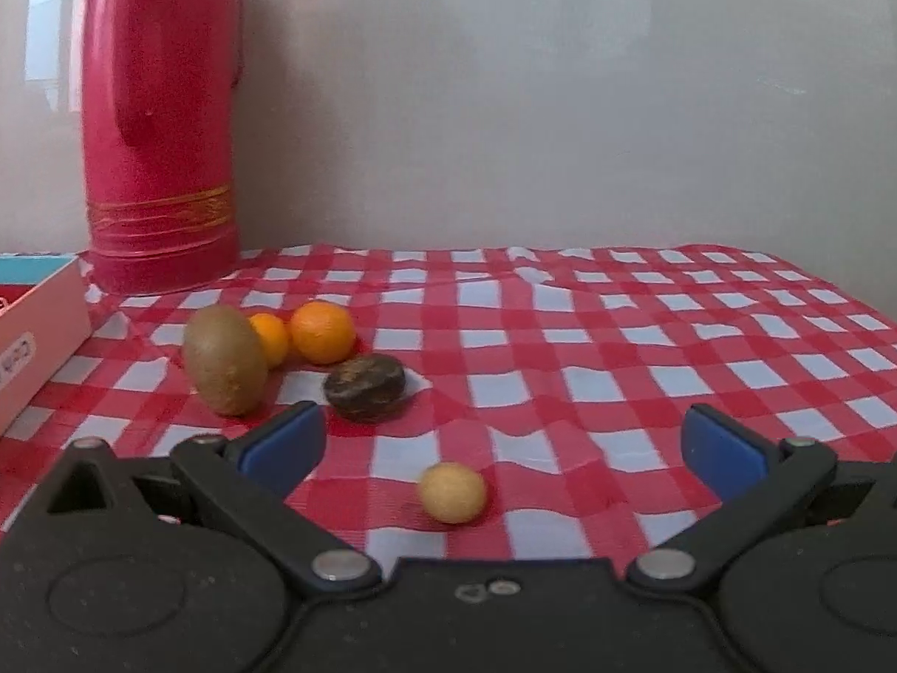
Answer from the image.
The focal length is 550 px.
**Question:** If you number the objects in this photo along a horizontal line so that the kiwi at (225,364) gets a smaller number than the dark brown fruit at (365,387), do you start counting from the right or left?
**Answer:** Left.

**Question:** Which of the kiwi or the small yellowish round fruit at (451,491) could be slid left, as the camera sees it, without getting any closer to the other?
**Answer:** The kiwi.

**Question:** To drag a selection box from the center of the kiwi to the center of the small yellowish round fruit at (451,491) in top-origin pixel coordinates, would the y displacement be negative or positive?
**Answer:** Positive.

